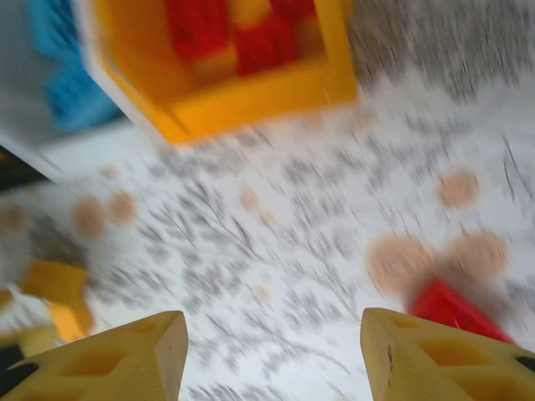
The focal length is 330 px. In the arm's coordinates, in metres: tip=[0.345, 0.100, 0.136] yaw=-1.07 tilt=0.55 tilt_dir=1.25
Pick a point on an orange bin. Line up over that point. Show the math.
Orange bin: at (196, 99)
Going straight down, the gripper lands at: (346, 246)
Offset right in the image ≈ -0.075 m
Offset up in the image ≈ 0.089 m
Image right, in the arm's axes = (cos(yaw), sin(yaw)) = (cos(-1.07), sin(-1.07)) = (0.480, -0.877)
Image up, in the arm's axes = (-sin(yaw), cos(yaw)) = (0.877, 0.480)
Move = offset right × image right + offset up × image up = -0.075 × (0.480, -0.877) + 0.089 × (0.877, 0.480) = (0.042, 0.108) m
Target = tip + move = (0.345, 0.100) + (0.042, 0.108) = (0.387, 0.208) m
Length of the move = √(0.042² + 0.108²) = 0.116 m
Lined up to begin with (within 0.02 m)? 0.116 ≥ 0.02, so no
